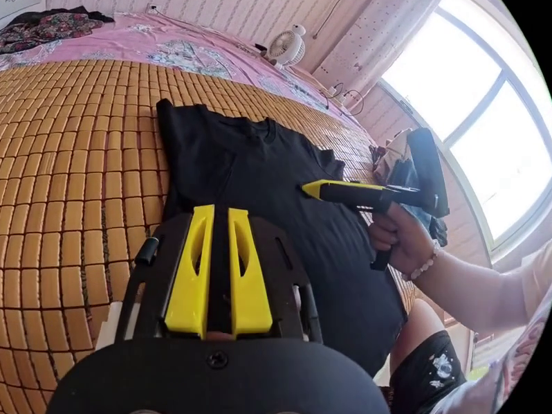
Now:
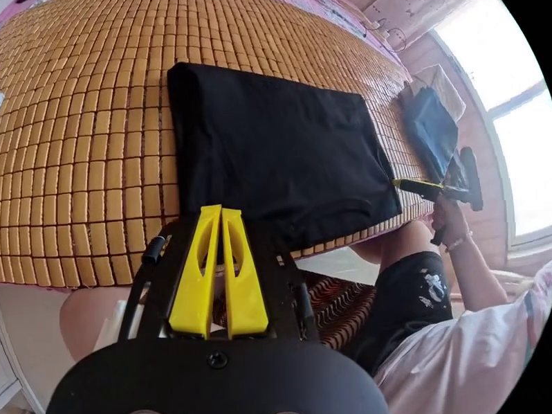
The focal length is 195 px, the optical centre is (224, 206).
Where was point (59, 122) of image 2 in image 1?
[3, 354]
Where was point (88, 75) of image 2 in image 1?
[17, 264]
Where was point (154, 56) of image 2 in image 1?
[114, 222]
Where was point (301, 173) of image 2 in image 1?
hidden
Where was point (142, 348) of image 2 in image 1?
on the gripper
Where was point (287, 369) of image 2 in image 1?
on the gripper
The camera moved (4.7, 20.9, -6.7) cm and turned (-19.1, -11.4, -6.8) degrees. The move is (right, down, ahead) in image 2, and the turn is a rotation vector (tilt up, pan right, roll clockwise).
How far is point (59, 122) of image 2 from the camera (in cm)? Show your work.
Same point in image 1: (3, 354)
Lens distortion: too large to triangulate
Depth by eye ~ 21.6 cm
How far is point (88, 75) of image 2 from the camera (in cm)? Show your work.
Same point in image 1: (17, 264)
Lens distortion: too large to triangulate
Depth by eye ~ 23.9 cm
